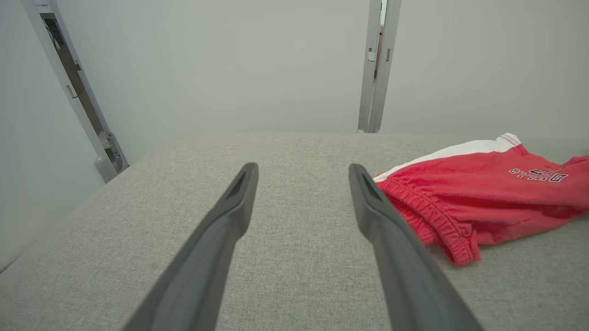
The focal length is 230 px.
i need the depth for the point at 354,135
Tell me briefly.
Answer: Roughly 0.465 m from the viewpoint.
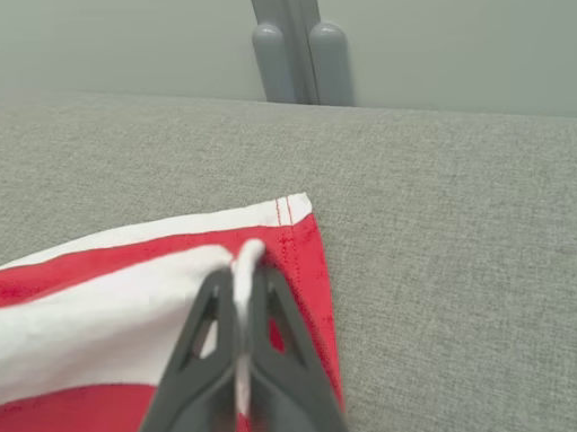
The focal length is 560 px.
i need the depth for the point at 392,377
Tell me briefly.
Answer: Roughly 0.211 m from the viewpoint.
